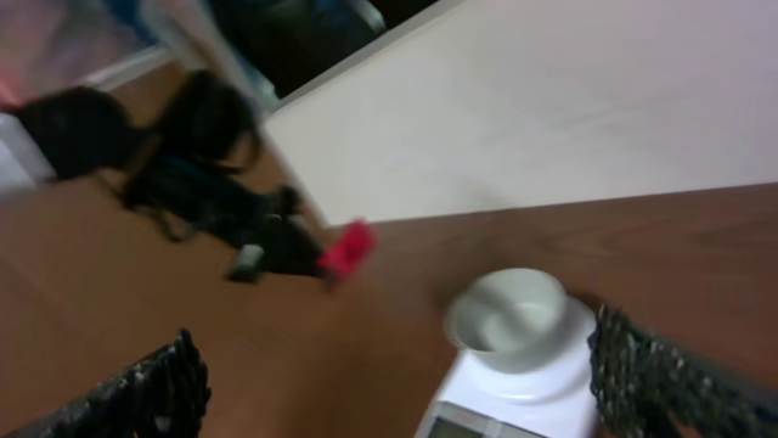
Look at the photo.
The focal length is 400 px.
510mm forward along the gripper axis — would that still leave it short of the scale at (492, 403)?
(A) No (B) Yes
(A) No
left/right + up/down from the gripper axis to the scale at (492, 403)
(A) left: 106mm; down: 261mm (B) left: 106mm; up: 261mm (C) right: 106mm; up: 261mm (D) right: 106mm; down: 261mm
(D) right: 106mm; down: 261mm
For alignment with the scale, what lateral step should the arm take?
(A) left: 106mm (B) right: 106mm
(B) right: 106mm
